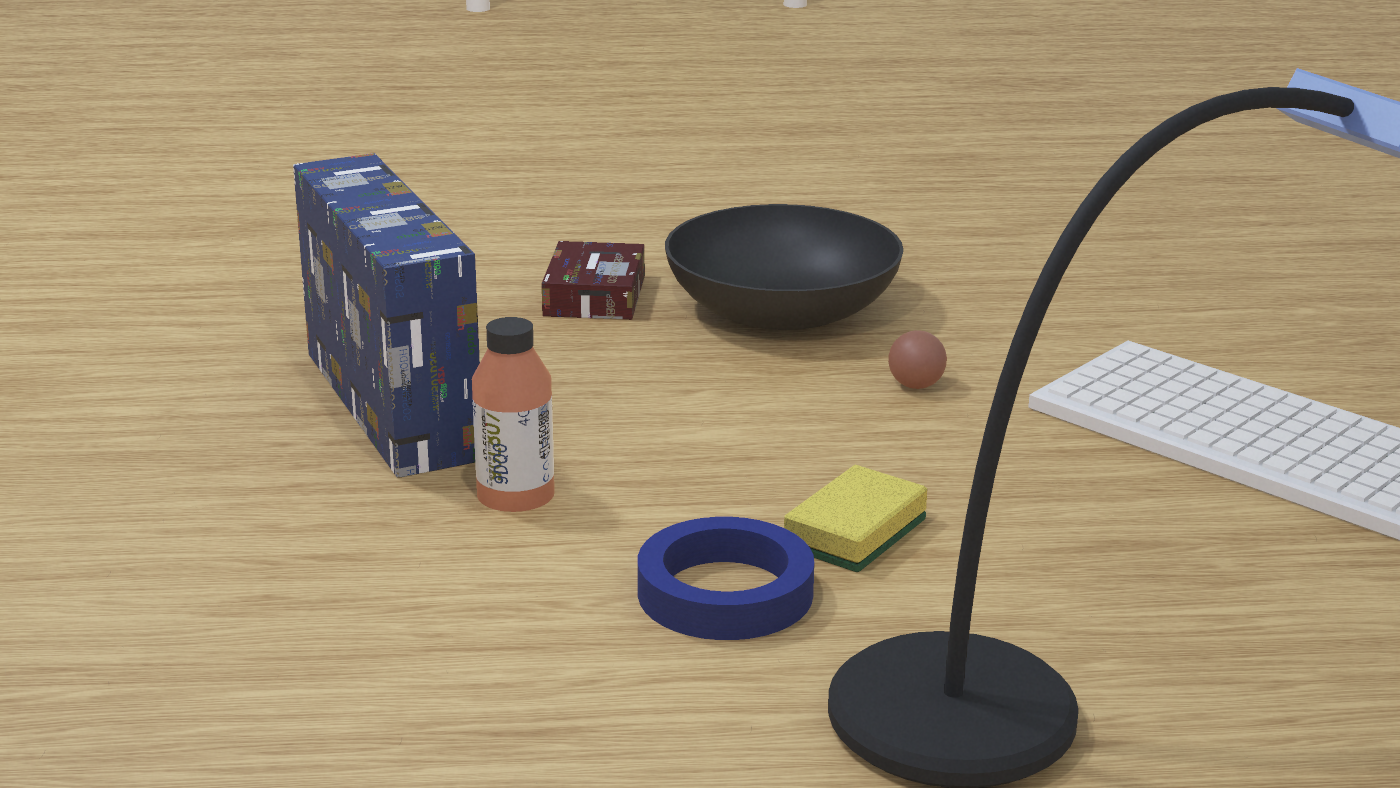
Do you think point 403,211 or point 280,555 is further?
point 403,211

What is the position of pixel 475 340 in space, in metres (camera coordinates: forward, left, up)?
(1.395, 0.149, 0.036)

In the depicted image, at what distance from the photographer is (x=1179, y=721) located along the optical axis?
1.156 meters

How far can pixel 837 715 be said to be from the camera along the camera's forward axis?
113.5 centimetres

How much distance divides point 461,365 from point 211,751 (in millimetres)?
359

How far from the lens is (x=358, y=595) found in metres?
1.273

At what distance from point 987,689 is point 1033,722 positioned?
0.124 feet

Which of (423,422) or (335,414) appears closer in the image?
(423,422)

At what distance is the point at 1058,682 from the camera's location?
1.158 metres

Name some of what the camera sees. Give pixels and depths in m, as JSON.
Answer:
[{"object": "box", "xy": [389, 311], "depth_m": 1.360}, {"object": "ball", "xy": [917, 359], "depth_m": 1.518}]

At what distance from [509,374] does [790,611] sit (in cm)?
24.4

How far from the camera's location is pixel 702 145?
80.50 inches

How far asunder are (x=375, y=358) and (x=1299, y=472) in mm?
620

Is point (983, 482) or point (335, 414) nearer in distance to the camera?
point (983, 482)

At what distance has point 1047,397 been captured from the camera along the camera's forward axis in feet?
4.919

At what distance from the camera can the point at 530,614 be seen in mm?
1255

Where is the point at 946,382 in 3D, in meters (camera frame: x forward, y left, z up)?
(1.554, -0.183, 0.009)

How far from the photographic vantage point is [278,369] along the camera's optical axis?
156.9cm
